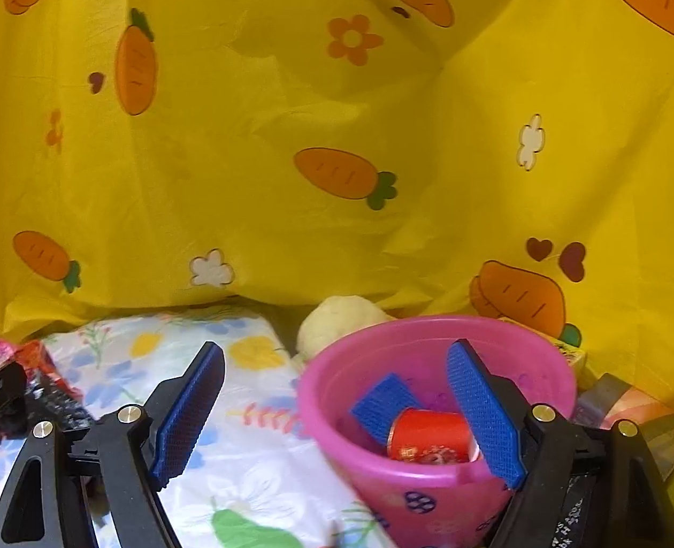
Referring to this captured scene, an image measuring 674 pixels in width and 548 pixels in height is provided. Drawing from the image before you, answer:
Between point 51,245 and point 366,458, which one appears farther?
point 51,245

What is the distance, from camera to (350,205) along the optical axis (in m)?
0.544

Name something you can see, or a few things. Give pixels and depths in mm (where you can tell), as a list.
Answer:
- bin (443, 496): 182 mm
- red cup (428, 439)

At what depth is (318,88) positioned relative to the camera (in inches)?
18.04

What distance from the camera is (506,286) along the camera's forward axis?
0.418m

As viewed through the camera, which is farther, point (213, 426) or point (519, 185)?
point (519, 185)

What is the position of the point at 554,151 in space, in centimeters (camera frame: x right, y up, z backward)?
(25.0, 13.7, -29.8)

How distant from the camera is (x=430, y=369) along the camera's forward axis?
14.93 inches

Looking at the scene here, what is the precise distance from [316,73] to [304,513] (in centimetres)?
55.0

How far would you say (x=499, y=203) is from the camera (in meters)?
0.409

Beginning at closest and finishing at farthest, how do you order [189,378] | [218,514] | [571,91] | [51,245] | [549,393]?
[189,378]
[218,514]
[549,393]
[571,91]
[51,245]

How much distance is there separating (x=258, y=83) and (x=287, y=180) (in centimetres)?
16.8

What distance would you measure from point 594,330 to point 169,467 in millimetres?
436

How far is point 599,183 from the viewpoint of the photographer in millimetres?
264

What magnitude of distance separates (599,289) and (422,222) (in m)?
0.319

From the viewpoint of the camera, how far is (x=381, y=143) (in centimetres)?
49.8

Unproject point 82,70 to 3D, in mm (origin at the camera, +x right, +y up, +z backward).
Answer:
(-348, 274, -284)

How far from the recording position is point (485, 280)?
1.433ft
